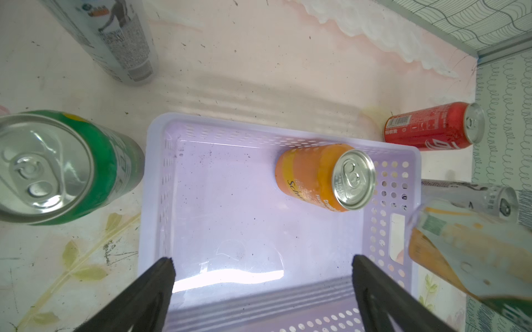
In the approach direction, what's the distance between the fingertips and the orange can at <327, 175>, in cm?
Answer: 8.3 cm
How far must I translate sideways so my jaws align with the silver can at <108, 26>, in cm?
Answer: Left by 10.0 cm
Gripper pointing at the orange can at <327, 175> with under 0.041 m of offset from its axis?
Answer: No
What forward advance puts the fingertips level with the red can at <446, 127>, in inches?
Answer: 7.6 in
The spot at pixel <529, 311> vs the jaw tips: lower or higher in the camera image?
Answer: Lower
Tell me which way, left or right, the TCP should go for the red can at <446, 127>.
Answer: Right
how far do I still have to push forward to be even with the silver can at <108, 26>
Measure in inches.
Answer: 3.3 in
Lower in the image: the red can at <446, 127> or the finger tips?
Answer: The finger tips
